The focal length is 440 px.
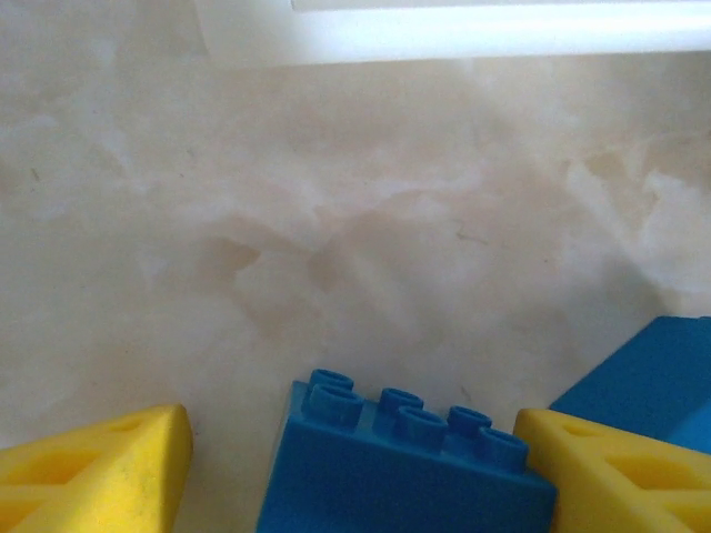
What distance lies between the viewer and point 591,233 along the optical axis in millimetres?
110

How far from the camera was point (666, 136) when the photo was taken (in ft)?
0.37

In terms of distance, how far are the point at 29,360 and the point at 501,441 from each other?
0.328 feet

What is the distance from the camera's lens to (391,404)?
0.295 ft

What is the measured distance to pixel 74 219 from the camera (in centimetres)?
9.8

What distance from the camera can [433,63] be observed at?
108 mm

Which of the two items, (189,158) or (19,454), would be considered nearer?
(19,454)

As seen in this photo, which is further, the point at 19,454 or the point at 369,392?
the point at 369,392

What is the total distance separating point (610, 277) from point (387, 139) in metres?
0.07

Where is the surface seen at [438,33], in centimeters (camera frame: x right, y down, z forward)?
(1.7, -4.4, 8.0)

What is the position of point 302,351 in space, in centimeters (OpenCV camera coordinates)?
(-1.1, 1.9, 10.1)

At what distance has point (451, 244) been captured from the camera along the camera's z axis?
0.348ft

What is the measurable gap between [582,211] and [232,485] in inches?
4.23

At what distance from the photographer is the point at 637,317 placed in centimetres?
11.0

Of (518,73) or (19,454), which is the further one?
(518,73)

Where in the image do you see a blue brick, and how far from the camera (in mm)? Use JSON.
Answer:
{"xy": [401, 478], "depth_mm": 71}

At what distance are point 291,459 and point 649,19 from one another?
0.339ft

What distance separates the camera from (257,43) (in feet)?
0.25
